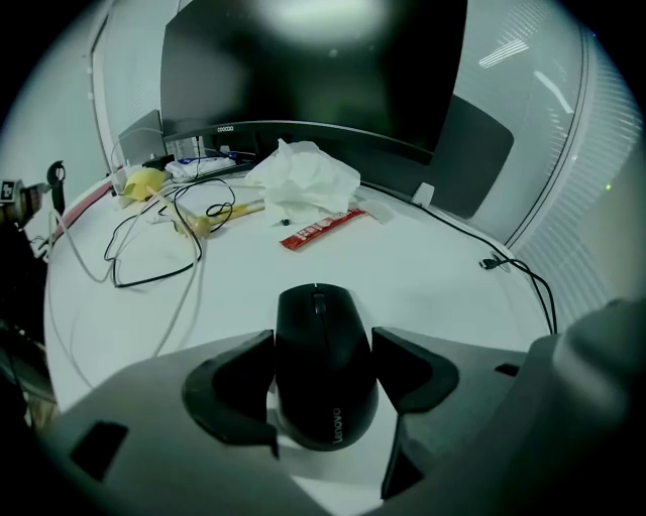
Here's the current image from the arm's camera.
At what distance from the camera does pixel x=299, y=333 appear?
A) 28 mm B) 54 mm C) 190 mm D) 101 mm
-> D
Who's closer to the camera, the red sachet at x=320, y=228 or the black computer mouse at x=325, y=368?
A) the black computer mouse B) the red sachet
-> A
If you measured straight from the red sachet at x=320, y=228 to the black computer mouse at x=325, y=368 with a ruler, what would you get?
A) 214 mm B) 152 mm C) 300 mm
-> B
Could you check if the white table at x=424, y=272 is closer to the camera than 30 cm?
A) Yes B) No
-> A
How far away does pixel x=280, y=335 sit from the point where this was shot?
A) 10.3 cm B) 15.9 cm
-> A
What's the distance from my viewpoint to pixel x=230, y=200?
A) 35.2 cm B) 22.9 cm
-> B
